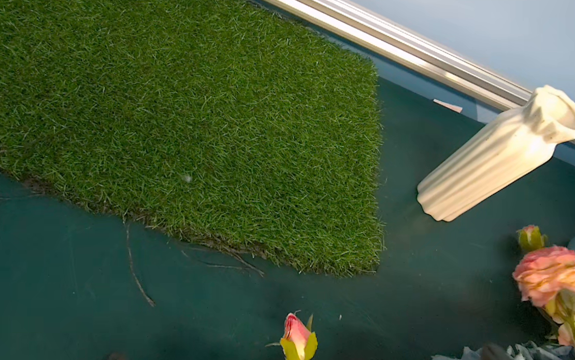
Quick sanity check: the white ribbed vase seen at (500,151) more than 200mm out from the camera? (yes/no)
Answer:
Yes.
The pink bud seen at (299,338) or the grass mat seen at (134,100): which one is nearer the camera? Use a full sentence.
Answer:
Comparing the pink bud seen at (299,338) and the grass mat seen at (134,100), the smaller distance from the camera belongs to the pink bud.
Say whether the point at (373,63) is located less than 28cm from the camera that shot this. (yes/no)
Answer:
No.
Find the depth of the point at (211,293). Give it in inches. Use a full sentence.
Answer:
From the viewpoint of this photo, the point at (211,293) is 12.7in away.
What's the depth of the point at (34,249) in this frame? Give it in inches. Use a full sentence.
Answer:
Along the camera's viewing axis, the point at (34,249) is 11.9in out.
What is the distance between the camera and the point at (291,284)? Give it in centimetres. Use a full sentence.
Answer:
From the viewpoint of this photo, the point at (291,284) is 34.3cm away.
